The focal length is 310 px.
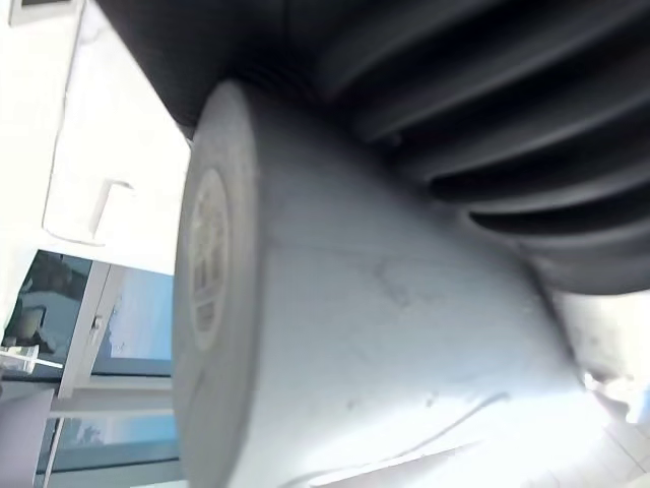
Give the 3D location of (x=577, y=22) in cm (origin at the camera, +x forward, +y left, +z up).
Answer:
(3.4, -2.7, 2.5)

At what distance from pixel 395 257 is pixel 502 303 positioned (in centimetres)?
3.1

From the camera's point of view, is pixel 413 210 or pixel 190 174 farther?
pixel 190 174

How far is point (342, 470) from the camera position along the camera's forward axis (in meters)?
0.061

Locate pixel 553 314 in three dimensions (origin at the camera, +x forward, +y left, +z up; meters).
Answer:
(0.078, -0.056, -0.016)

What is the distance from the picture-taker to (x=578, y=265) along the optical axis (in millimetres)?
68

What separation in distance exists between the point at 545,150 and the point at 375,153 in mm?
29

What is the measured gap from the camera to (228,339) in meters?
0.059

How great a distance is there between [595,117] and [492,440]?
0.223 ft

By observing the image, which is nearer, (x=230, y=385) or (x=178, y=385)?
(x=230, y=385)

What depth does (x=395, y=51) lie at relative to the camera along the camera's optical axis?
0.158 ft

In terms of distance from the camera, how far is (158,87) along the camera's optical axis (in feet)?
0.231

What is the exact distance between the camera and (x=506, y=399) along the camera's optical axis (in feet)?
0.219

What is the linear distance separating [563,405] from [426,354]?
0.132ft

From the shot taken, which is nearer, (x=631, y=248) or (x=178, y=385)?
(x=631, y=248)

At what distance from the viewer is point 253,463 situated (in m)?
0.054

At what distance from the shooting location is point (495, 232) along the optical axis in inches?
2.73

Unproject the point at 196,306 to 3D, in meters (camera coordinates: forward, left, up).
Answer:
(0.077, 0.034, -0.014)

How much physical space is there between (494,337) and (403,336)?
0.023 metres

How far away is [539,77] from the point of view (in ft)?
0.138
